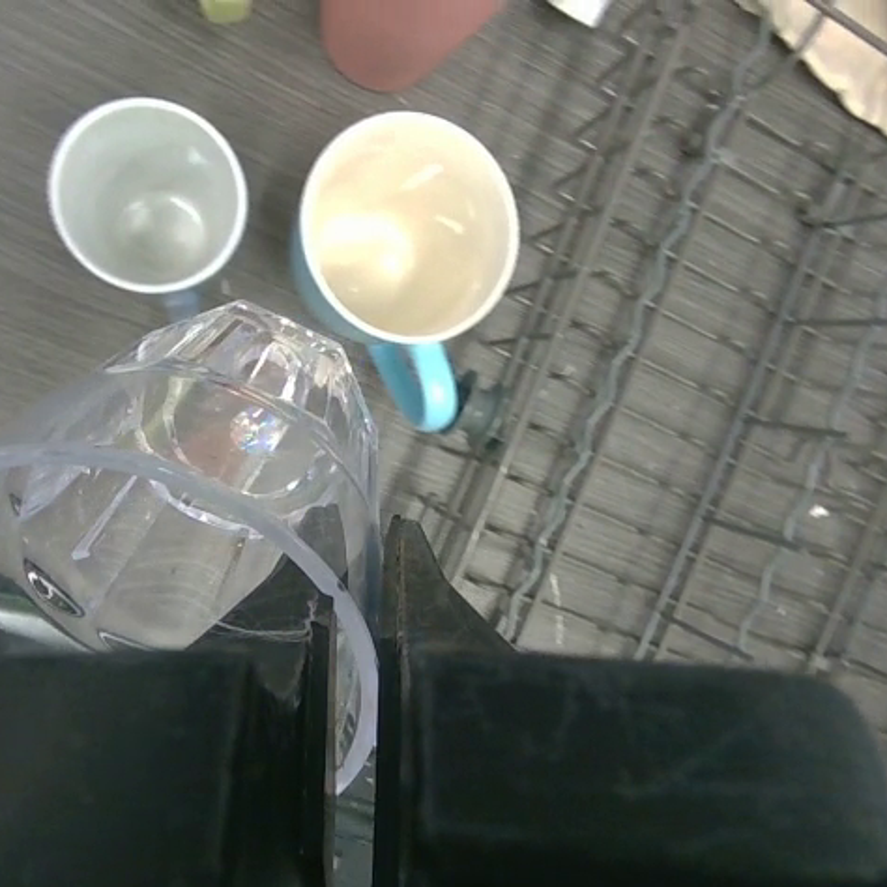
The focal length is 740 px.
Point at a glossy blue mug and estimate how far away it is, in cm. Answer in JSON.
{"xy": [405, 247], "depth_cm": 34.7}
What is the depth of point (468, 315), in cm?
27.4
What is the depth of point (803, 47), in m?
0.379
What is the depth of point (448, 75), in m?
0.364
